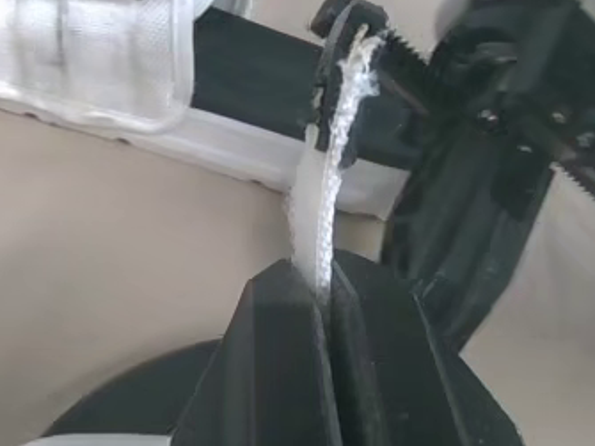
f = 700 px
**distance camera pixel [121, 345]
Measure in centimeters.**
about 18.3 centimeters

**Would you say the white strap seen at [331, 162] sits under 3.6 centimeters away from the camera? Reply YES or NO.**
NO

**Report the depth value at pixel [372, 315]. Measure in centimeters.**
about 7.3 centimeters

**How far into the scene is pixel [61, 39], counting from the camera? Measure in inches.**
about 8.8 inches

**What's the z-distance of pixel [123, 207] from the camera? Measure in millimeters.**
about 226 millimeters

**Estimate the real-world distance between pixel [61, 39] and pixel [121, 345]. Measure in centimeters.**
about 10.5 centimeters

